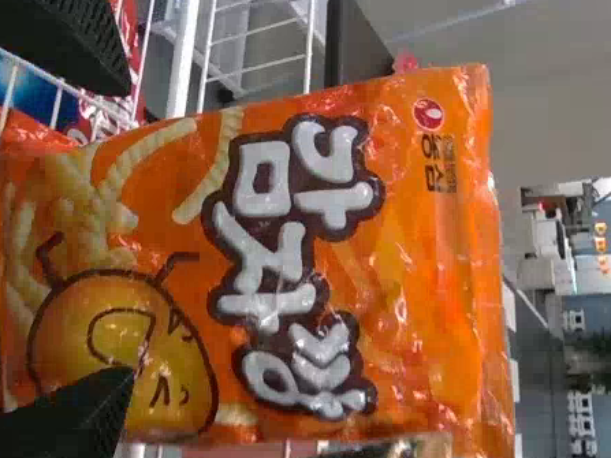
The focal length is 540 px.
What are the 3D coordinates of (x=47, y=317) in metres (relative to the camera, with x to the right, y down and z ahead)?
(-0.101, 0.035, 0.218)

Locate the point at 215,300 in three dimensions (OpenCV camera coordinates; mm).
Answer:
(-35, 28, 212)

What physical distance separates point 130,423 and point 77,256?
0.07 m

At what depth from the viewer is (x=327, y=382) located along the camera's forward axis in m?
0.21

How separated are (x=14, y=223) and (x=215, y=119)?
91 mm

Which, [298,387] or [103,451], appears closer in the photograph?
[103,451]

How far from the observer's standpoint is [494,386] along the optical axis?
209 mm

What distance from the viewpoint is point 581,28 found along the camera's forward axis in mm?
1323

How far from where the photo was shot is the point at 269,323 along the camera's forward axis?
0.21 meters

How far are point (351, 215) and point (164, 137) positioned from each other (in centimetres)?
8.3

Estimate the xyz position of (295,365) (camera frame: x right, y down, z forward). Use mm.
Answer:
(-3, 53, 210)

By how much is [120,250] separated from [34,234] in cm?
3.6

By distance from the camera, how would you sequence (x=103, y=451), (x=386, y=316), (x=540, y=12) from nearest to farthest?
(x=103, y=451)
(x=386, y=316)
(x=540, y=12)

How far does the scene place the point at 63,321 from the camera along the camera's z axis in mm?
217

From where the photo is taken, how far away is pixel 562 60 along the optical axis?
134.7 cm

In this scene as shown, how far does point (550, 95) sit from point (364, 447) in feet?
4.89

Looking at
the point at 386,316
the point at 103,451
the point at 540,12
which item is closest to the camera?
the point at 103,451

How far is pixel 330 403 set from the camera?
210mm

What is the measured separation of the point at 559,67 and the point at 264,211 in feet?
4.53

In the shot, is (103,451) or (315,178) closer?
(103,451)

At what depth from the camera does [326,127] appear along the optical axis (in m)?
0.22

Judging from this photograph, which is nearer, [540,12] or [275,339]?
[275,339]

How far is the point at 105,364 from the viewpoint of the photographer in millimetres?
217
